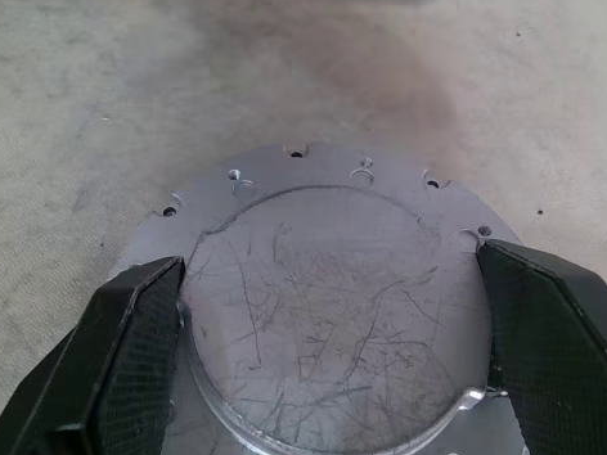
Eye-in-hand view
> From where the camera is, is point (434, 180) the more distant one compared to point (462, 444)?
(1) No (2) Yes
2
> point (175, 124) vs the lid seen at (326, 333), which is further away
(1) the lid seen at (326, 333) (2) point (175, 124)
2
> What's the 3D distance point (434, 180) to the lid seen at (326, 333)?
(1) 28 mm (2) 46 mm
2
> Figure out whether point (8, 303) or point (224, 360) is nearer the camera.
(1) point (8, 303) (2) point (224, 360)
2
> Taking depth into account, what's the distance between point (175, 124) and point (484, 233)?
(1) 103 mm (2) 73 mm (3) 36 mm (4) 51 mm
1
